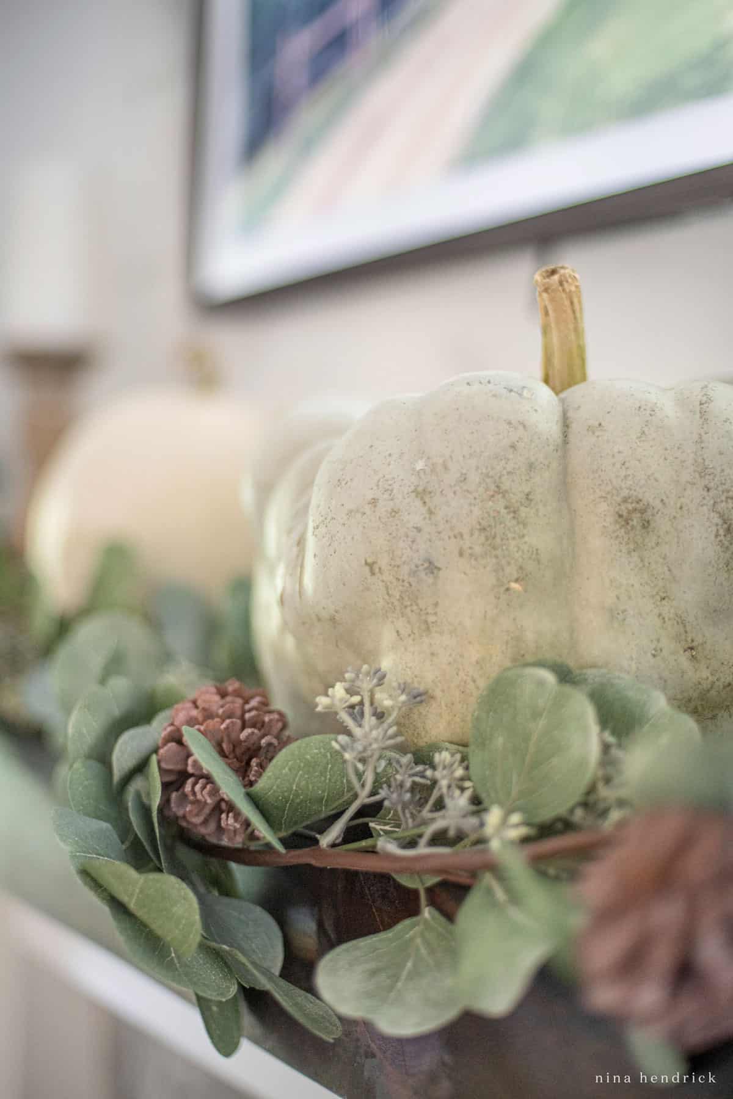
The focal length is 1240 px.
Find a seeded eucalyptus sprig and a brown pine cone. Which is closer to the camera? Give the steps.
Seeded eucalyptus sprig: at (364, 732), depth ≈ 44.0 cm
Brown pine cone: at (233, 743), depth ≈ 49.3 cm
Comparison: 44.0 < 49.3
Closer: seeded eucalyptus sprig
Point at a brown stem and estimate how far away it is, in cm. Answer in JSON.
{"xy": [415, 863], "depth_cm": 41.4}
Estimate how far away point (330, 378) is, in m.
1.18
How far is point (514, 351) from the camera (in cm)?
92.8
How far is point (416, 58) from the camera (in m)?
0.99
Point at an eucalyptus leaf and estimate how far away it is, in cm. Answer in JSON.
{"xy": [533, 743], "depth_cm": 39.5}
